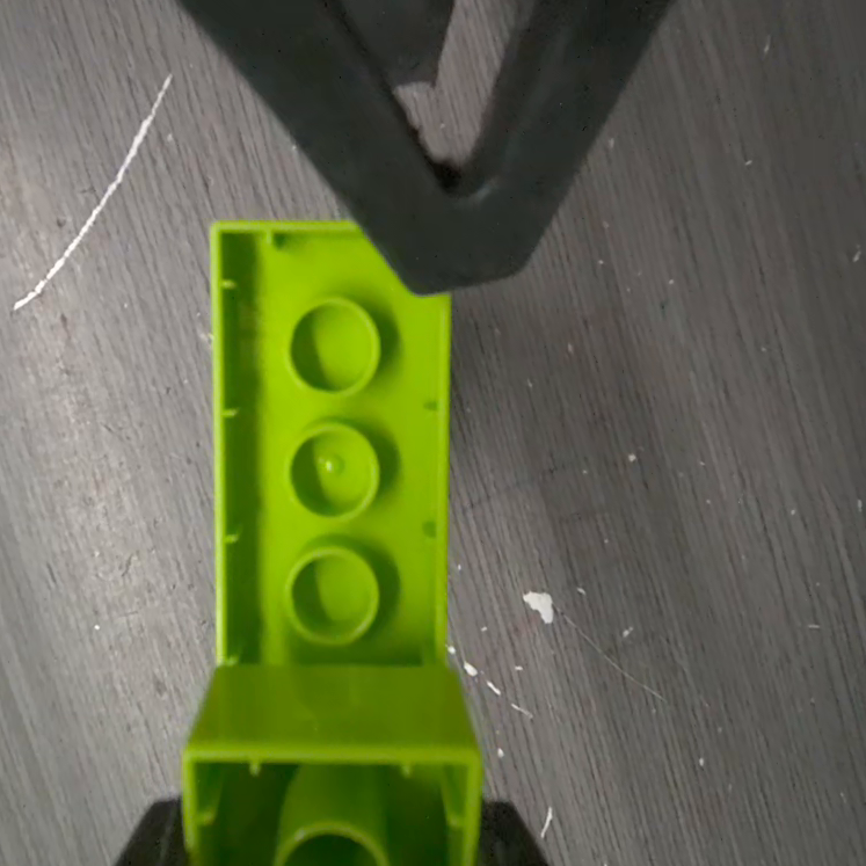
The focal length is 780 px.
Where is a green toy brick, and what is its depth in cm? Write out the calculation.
Location: (329, 343)
Endpoints: (217, 443), (446, 443)
Apparent size = 446 - 217 = 229 px
True size ~ 3.0 cm
Distance from the camera = focal length * true size / apparent size = 780 * 3.0 / 229 = 10.2 cm
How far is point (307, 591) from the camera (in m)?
0.104
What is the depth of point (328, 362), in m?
0.102
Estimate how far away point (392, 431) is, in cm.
10.3
